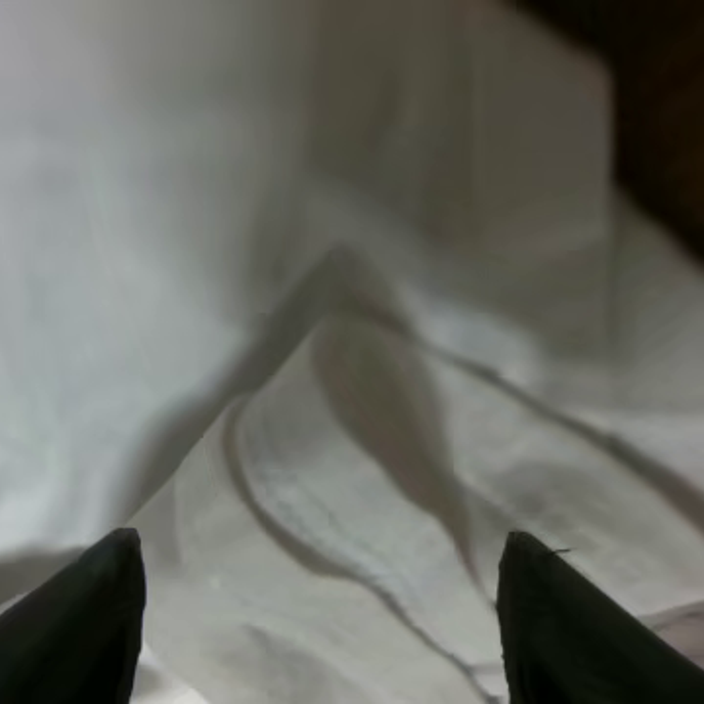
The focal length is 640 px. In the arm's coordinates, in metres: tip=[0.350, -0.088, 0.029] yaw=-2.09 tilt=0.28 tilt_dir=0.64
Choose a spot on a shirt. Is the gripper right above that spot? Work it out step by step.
Shirt: pixel (94, 255)
Going straight down, the gripper lands at: (371, 461)
Gap right in the image ≈ -0.062 m
Gap up in the image ≈ 0.040 m
Image right, in the arm's axes = (cos(yaw), sin(yaw)) = (cos(-2.09), sin(-2.09)) = (-0.496, -0.868)
Image up, in the arm's axes = (-sin(yaw), cos(yaw)) = (0.868, -0.496)
Move = gap right × image right + gap up × image up = -0.062 × (-0.496, -0.868) + 0.040 × (0.868, -0.496) = (0.065, 0.034) m
Target = tip + move = (0.350, -0.088) + (0.065, 0.034) = (0.415, -0.054) m
Length of the move = √(0.065² + 0.034²) = 0.073 m
Lined up (within 0.02 m)? 0.073 ≥ 0.02, so no
